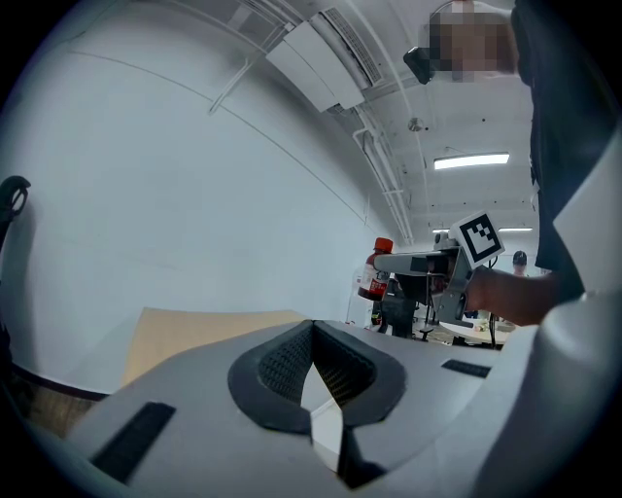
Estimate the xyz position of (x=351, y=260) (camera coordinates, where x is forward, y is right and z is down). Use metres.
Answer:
(2.107, 0.574, 0.175)

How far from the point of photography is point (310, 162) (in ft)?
4.790

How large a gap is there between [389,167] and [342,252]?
1443mm

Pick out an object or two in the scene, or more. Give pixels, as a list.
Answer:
- bottle (375, 272)

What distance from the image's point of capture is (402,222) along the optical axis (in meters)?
3.388

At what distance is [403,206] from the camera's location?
107.38 inches

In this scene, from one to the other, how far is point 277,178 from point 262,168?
0.489 ft

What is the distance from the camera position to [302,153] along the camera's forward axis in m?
1.369

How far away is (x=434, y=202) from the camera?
3.602 m

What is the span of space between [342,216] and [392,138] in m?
1.934

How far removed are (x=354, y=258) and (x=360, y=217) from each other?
0.719 meters

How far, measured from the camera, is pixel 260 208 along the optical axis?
40.75 inches

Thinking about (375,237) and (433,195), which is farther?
(433,195)

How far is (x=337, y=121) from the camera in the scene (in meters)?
1.749

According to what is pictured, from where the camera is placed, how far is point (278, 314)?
39.77 inches

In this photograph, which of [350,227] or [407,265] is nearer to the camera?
[407,265]

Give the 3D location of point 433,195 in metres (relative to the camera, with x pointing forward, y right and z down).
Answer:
(3.336, 3.451, -1.487)

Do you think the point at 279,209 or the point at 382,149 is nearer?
the point at 279,209
